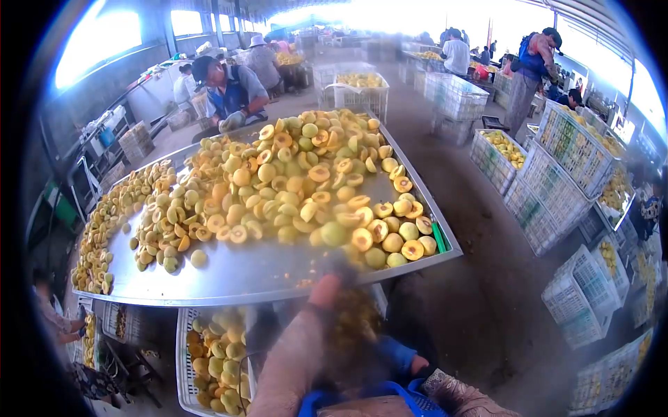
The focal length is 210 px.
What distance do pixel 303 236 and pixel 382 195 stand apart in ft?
1.023

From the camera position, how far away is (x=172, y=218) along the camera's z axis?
615 millimetres

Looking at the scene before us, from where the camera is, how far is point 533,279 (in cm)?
78.6

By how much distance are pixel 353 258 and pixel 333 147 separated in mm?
464

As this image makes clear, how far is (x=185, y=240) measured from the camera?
2.023 feet

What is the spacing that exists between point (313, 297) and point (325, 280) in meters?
0.045

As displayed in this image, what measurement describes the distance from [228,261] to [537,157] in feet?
4.939

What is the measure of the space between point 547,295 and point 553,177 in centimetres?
62.0

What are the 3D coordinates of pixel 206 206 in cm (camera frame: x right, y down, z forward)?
(-54.3, -2.3, 65.8)

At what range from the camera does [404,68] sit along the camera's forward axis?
11.039ft

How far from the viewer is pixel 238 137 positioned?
111.8cm

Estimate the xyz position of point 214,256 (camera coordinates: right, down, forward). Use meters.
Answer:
(-0.480, 0.152, 0.623)

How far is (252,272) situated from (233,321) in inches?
12.20

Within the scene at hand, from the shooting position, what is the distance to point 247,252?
2.066ft

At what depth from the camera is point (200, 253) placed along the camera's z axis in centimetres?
59.9

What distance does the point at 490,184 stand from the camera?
4.285ft

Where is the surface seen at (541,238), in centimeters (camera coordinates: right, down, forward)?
(106.1, 14.3, 84.7)

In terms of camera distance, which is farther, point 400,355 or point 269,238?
point 269,238

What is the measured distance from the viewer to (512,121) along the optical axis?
1.305 meters
